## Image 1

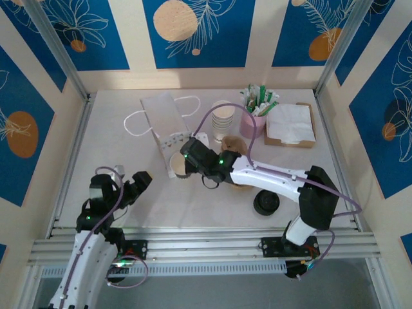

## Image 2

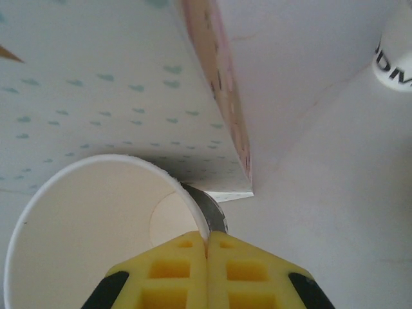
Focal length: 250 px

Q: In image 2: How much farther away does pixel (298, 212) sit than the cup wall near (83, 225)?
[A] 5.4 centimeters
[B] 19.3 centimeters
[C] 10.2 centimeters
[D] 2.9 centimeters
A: [C] 10.2 centimeters
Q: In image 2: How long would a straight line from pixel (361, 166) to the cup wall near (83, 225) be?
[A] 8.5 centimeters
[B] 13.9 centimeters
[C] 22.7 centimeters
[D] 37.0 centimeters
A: [C] 22.7 centimeters
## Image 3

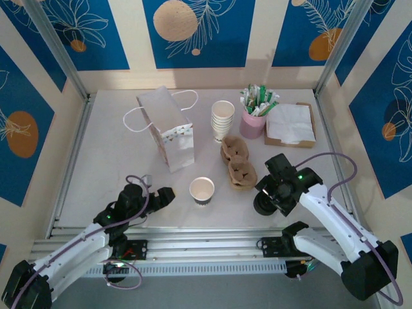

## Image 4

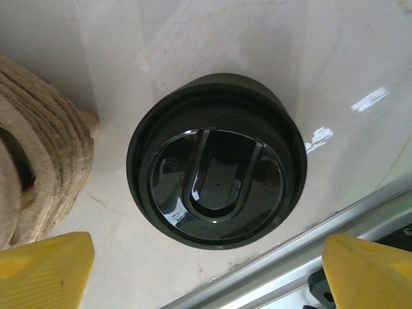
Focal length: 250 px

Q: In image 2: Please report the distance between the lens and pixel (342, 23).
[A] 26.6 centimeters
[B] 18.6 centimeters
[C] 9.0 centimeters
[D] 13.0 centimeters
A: [A] 26.6 centimeters
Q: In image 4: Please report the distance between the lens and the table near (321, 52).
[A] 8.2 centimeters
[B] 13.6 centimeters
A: [B] 13.6 centimeters
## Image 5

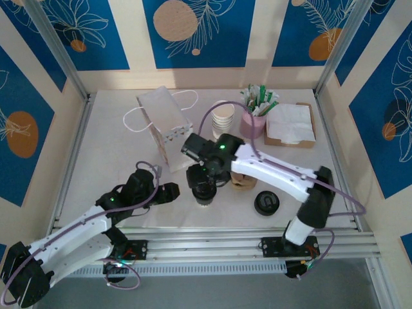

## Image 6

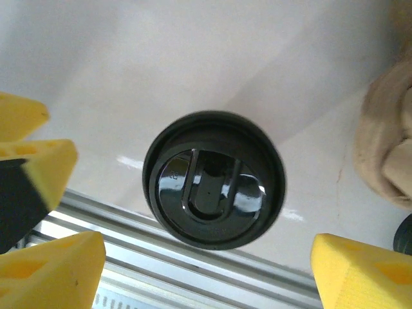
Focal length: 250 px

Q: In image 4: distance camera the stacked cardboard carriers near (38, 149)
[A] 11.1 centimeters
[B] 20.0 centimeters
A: [A] 11.1 centimeters
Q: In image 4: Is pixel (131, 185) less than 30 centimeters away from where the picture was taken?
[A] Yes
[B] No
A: [A] Yes
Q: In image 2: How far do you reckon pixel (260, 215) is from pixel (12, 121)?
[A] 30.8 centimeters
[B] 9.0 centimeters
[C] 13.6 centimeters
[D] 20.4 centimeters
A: [D] 20.4 centimeters
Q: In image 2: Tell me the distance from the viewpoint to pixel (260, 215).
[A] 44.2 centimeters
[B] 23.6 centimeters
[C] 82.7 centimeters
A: [B] 23.6 centimeters
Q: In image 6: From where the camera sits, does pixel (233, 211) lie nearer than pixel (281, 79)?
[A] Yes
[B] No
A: [A] Yes
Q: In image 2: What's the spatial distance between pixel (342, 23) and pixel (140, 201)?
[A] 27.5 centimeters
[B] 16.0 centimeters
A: [A] 27.5 centimeters
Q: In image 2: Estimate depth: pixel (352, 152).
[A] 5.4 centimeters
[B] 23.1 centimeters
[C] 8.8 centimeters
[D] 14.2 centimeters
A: [B] 23.1 centimeters
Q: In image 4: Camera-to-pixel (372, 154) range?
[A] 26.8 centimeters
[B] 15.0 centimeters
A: [B] 15.0 centimeters
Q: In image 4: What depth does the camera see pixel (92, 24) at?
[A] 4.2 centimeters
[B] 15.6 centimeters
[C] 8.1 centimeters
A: [B] 15.6 centimeters
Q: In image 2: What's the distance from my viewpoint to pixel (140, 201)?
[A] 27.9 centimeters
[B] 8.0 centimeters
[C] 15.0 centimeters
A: [C] 15.0 centimeters
